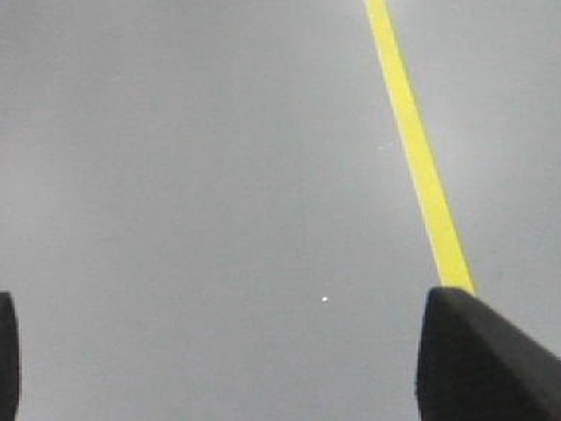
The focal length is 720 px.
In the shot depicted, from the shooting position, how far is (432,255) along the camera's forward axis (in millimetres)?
1423

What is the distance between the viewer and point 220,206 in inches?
59.30

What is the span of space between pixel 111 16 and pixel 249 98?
0.57 meters

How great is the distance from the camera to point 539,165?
1603 millimetres

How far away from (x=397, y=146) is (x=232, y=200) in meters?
0.40

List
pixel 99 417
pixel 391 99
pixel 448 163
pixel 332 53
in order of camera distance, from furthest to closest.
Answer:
1. pixel 332 53
2. pixel 391 99
3. pixel 448 163
4. pixel 99 417

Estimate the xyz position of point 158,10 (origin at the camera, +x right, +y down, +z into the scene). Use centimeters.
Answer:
(-35.5, -58.1, 204.2)

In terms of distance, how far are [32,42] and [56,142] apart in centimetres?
45.1

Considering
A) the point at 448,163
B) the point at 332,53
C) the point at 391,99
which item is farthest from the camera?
the point at 332,53

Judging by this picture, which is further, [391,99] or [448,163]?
[391,99]

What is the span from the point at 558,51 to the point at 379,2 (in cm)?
49.7

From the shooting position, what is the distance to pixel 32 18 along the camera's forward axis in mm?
2020

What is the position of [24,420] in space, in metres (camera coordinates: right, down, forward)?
(-0.416, 0.340, 1.174)

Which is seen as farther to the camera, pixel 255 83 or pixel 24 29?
pixel 24 29

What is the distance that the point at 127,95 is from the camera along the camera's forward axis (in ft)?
5.80

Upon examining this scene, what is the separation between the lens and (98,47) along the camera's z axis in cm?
191.5

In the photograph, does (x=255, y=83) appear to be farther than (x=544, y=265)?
Yes

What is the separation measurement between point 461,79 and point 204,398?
1049 millimetres

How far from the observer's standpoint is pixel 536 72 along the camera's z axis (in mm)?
1835

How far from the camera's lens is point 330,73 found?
6.015 feet

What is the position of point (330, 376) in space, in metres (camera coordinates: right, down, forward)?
(0.081, 0.276, 1.241)

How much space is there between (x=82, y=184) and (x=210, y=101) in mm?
395

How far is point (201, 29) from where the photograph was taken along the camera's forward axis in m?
1.97
